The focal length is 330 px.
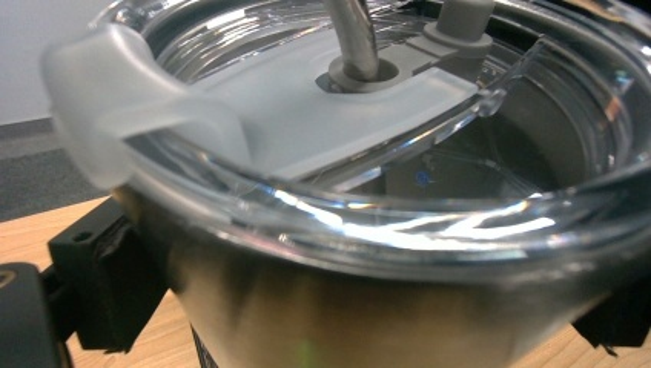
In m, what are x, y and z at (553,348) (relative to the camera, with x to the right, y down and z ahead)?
(0.208, 0.150, 0.301)

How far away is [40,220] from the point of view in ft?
1.202

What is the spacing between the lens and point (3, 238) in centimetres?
34.7

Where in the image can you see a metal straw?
(355, 34)

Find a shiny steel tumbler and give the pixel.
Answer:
(346, 307)

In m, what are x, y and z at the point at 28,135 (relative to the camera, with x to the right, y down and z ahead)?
(-1.303, -0.213, 1.449)

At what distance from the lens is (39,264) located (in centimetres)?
32.7

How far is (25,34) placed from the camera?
121.6 centimetres

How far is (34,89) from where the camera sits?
1350 mm

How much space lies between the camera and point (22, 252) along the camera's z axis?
33.6 centimetres

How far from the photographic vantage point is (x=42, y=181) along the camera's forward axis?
1267 mm

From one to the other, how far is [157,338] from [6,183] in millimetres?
1427

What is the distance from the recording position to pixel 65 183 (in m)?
1.270
